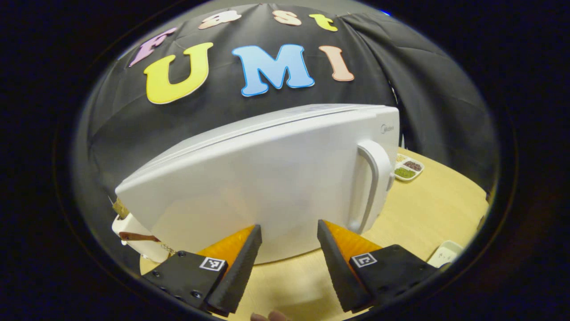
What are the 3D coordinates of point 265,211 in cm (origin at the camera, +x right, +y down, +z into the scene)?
(-2.2, 6.1, 14.7)

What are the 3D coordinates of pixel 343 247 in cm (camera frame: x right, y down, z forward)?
(4.6, 7.7, 8.7)

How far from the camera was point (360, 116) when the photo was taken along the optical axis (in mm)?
136

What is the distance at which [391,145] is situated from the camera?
169mm

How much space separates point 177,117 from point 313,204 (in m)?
0.623

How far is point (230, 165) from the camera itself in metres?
0.118

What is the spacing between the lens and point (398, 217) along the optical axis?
236 millimetres

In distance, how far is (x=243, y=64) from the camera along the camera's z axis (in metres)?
0.482

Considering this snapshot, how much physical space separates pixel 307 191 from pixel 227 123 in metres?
0.532

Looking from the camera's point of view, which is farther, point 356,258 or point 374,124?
point 374,124

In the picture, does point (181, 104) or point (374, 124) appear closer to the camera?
point (374, 124)

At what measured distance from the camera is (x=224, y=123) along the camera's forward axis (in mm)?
547

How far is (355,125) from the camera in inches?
5.39

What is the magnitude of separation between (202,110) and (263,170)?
55.1 centimetres

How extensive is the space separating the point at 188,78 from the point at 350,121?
0.657 m

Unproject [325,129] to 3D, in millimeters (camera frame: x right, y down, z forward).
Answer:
(39, -36, 129)

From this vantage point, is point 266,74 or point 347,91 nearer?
point 266,74

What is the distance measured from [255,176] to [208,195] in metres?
0.054

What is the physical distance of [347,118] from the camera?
0.133m

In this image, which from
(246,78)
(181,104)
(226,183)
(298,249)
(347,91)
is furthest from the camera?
(347,91)

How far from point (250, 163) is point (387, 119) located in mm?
187

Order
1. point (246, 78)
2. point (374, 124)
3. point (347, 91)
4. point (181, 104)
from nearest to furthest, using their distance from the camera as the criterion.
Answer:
point (374, 124) < point (181, 104) < point (246, 78) < point (347, 91)

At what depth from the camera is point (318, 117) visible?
135 mm
